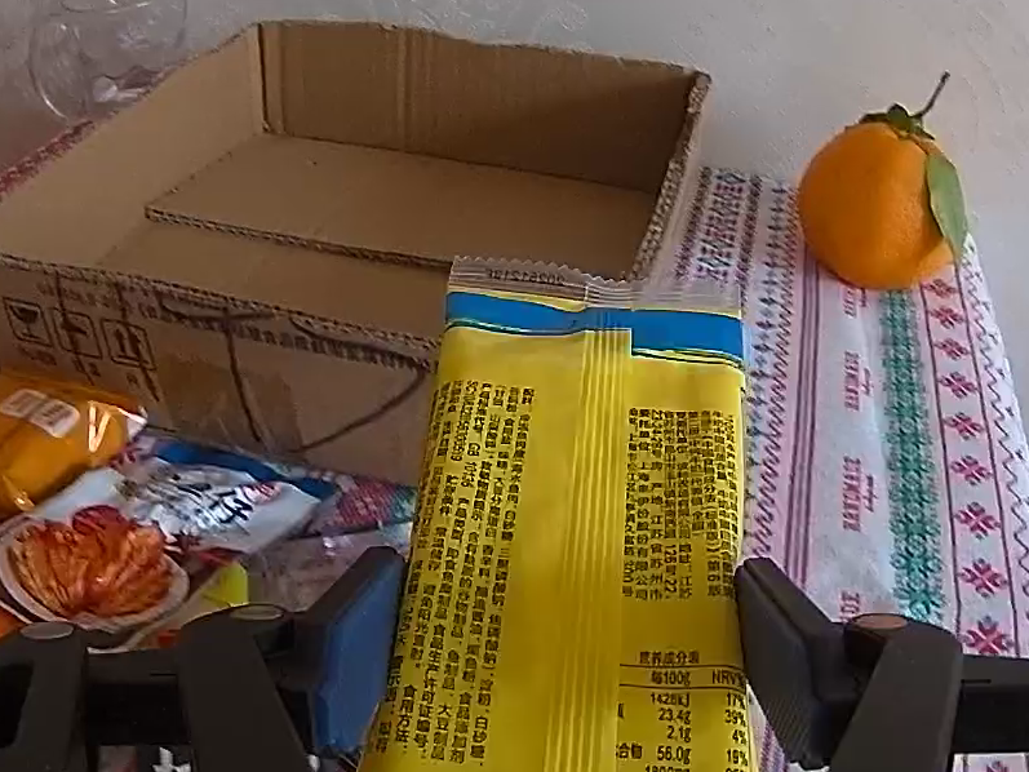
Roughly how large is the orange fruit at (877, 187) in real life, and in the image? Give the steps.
Real size ≈ 8.4 cm
Opposite edges: (867, 116), (891, 288)
Size in the image = √((891 − 867)² + (288 − 116)²) = 174 px
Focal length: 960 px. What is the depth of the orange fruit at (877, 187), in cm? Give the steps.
Distance = focal length × real size / size in the image = 960 × 8.4 / 174 = 46.3 cm
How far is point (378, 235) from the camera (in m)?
0.445
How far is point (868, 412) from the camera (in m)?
0.380
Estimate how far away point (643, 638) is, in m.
0.125
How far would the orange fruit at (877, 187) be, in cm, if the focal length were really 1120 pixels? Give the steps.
Distance = focal length × real size / size in the image = 1120 × 8.4 / 174 = 54.1 cm
